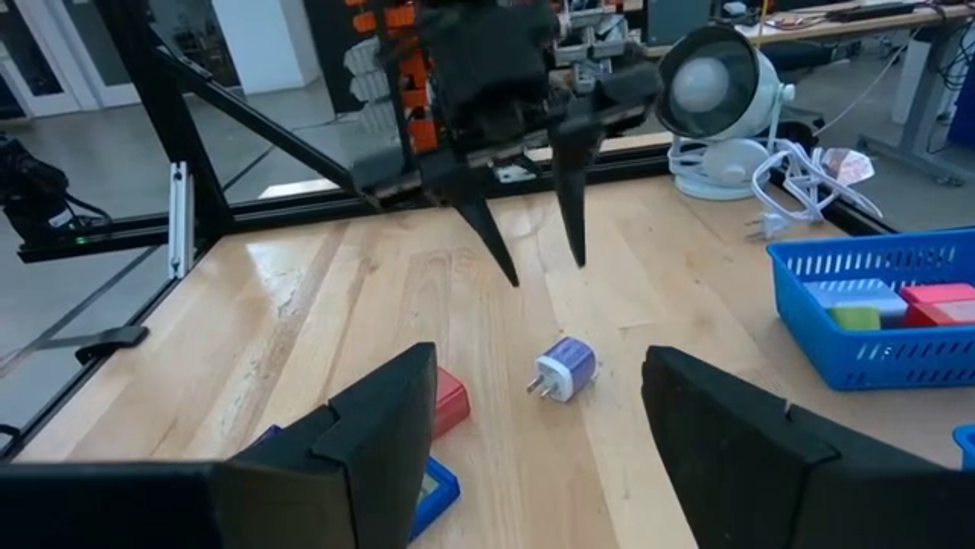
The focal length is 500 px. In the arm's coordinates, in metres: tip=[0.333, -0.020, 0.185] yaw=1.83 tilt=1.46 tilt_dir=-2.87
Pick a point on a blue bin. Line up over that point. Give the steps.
Blue bin: pixel (908, 357)
Spot straight below the gripper: below the image
Gap right in the image ≈ 0.225 m
Gap up in the image ≈ 0.148 m
Image right, in the arm's axes = (cos(yaw), sin(yaw)) = (cos(1.83), sin(1.83)) = (-0.256, 0.967)
Image up, in the arm's axes = (-sin(yaw), cos(yaw)) = (-0.967, -0.256)
Move = gap right · image right + gap up · image up = 0.225 · (-0.256, 0.967) + 0.148 · (-0.967, -0.256) = (-0.201, 0.180) m
New position = tip + move = (0.333, -0.020) + (-0.201, 0.180) = (0.132, 0.160) m
Distance to move = √((-0.201)² + 0.180²) = 0.270 m
Lined up before the move (within 0.02 m)? 0.270 ≥ 0.02, so no
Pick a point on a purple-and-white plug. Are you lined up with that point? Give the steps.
Purple-and-white plug: pixel (567, 363)
Spot straight below the gripper: below the image
Gap right in the image ≈ 0.024 m
Gap up in the image ≈ 0.180 m
Image right, in the arm's axes = (cos(yaw), sin(yaw)) = (cos(1.83), sin(1.83)) = (-0.256, 0.967)
Image up, in the arm's axes = (-sin(yaw), cos(yaw)) = (-0.967, -0.256)
Move = gap right · image right + gap up · image up = 0.024 · (-0.256, 0.967) + 0.180 · (-0.967, -0.256) = (-0.180, -0.023) m
New position = tip + move = (0.333, -0.020) + (-0.180, -0.023) = (0.153, -0.043) m
Distance to move = √((-0.180)² + (-0.023)²) = 0.181 m
Lined up (within 0.02 m)? 0.181 ≥ 0.02, so no
